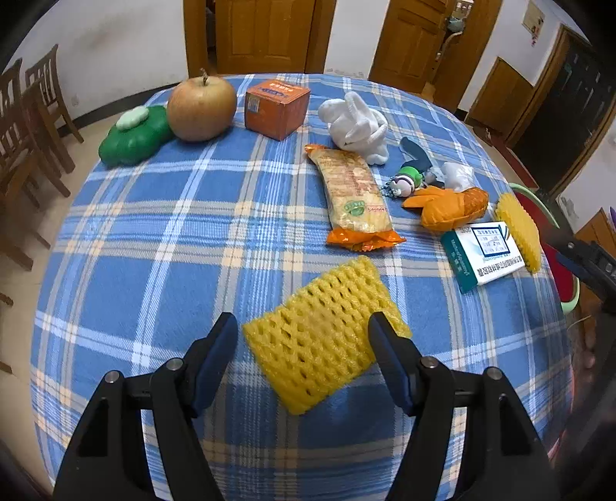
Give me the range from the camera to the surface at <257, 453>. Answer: 8.8 centimeters
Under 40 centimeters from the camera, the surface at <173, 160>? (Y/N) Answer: Y
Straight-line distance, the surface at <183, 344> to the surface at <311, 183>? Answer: 14.5 centimeters
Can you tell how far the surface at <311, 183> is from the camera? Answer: 18.0 centimeters
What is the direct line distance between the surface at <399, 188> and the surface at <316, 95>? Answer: 19.4 centimeters
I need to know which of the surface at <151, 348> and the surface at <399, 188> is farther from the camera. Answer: the surface at <399, 188>
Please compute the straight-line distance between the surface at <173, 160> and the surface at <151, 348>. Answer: 16.1 centimeters
